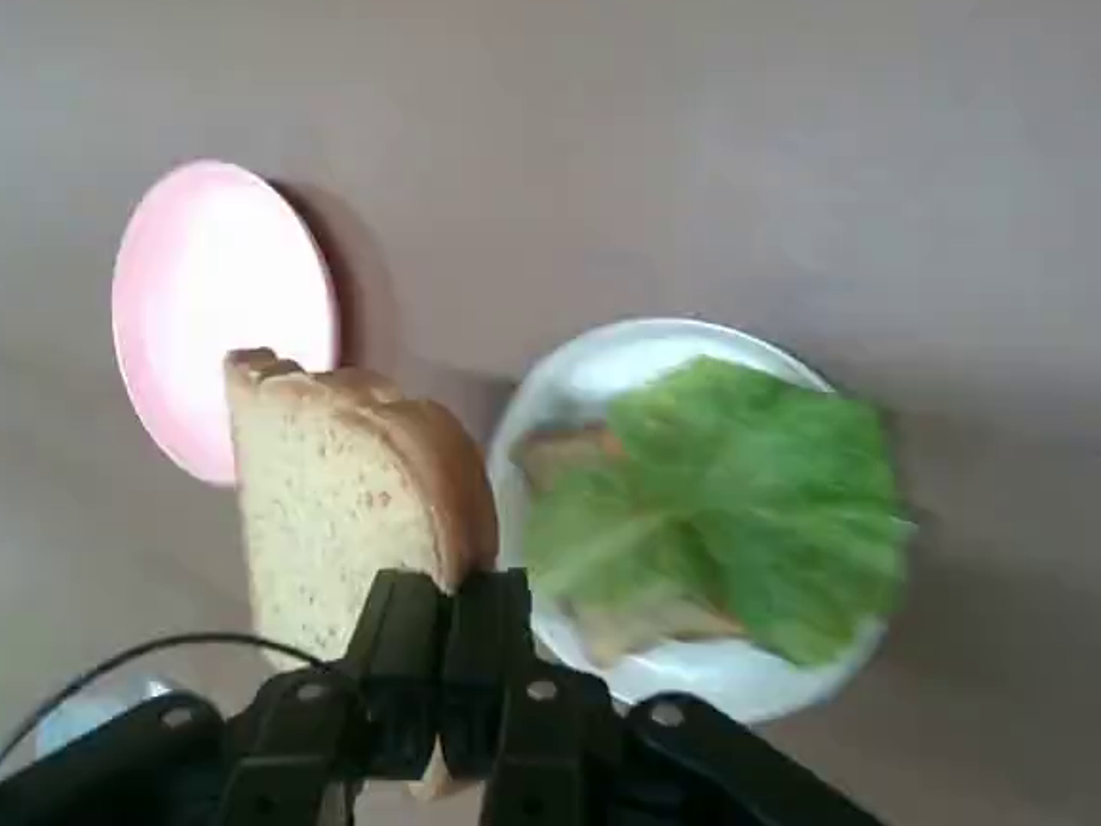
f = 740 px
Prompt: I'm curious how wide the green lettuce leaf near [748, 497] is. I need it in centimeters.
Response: 13.2

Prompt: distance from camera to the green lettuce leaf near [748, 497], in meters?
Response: 0.290

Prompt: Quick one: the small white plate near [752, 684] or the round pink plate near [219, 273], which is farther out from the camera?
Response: round pink plate

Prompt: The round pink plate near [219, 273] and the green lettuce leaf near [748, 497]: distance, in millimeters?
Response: 355

